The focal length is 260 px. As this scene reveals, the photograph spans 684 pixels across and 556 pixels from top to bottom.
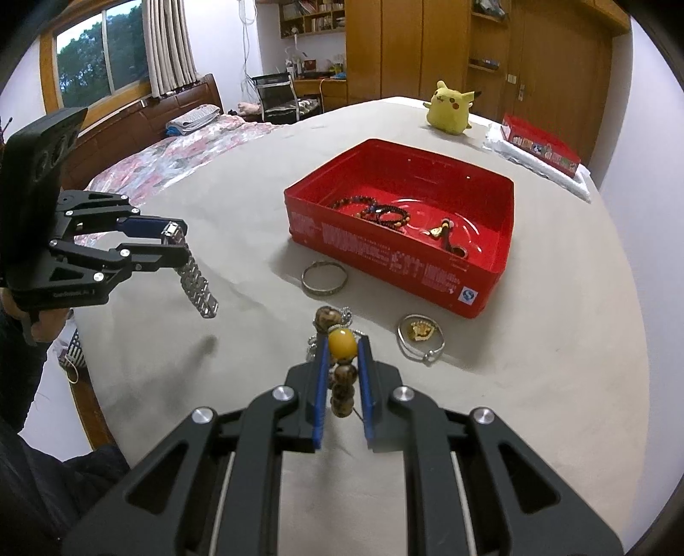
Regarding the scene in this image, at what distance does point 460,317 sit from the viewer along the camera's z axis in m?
0.245

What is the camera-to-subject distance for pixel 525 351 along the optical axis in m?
0.213

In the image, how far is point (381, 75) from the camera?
1.782m

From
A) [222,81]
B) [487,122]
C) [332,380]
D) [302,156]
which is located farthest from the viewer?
[222,81]

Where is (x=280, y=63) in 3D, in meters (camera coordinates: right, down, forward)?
(-0.769, -2.666, 2.333)

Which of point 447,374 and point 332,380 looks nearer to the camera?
point 332,380

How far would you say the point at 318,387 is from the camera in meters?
0.084

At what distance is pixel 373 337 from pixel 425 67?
2.295m

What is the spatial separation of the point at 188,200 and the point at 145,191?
50.06 inches

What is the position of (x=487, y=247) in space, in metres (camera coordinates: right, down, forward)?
(0.195, -0.045, 0.314)

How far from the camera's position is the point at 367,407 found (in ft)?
0.246

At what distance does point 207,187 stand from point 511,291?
1.778ft

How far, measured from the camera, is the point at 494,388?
0.193 meters

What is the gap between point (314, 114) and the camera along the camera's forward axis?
2288 mm

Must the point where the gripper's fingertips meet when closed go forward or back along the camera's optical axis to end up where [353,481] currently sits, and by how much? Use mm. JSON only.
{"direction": "forward", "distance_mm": 22}

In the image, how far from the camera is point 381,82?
1.831m

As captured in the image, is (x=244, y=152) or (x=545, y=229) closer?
(x=545, y=229)

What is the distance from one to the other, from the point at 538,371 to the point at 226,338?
12.39 inches

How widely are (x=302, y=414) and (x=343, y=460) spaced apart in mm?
131

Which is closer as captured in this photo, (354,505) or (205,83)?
(354,505)

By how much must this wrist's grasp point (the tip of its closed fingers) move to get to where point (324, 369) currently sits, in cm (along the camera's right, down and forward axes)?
(-0.8, -0.3, -3.3)

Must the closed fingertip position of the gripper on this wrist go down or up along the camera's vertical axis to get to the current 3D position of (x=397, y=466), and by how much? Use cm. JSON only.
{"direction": "down", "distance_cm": 10.3}

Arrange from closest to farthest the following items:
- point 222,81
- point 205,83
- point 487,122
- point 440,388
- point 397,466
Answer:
point 397,466 → point 440,388 → point 487,122 → point 205,83 → point 222,81

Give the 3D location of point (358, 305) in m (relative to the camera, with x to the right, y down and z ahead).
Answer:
(0.015, 0.025, 0.260)

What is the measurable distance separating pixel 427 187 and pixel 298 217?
0.765 feet

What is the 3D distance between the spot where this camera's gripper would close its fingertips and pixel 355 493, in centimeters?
12.0

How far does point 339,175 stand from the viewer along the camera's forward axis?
1.219 feet
